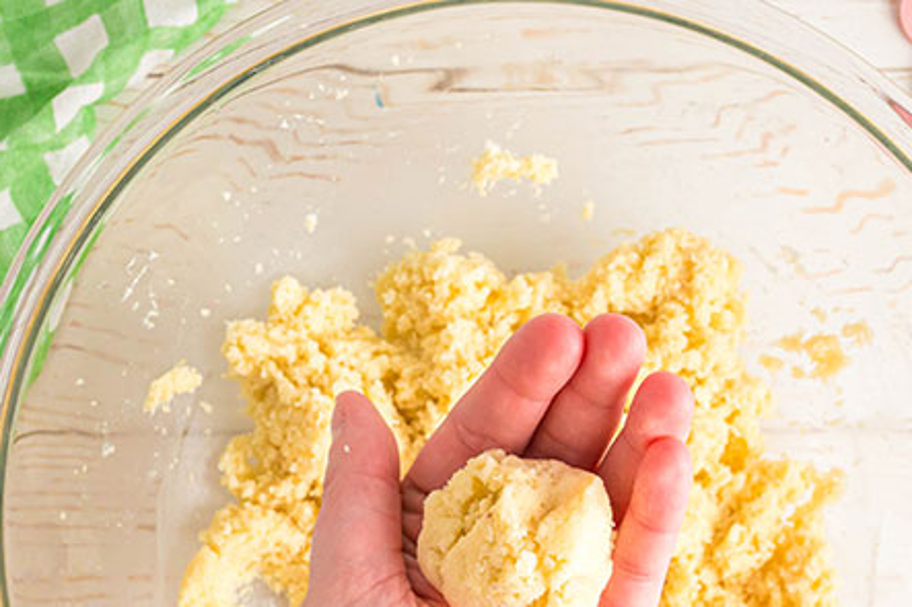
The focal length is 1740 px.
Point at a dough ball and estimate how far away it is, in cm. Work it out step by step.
Location: (519, 546)
Edges: (429, 494), (600, 595)
Size in pixels = sqrt((600 - 429)**2 + (595 - 494)**2) = 199 px
Real size ~ 4.9 cm
Depth = focal length * real size / size in pixels = 1740 * 4.9 / 199 = 42.8 cm
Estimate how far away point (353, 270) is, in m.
0.529
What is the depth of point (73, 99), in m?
0.542
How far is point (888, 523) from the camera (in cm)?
52.5
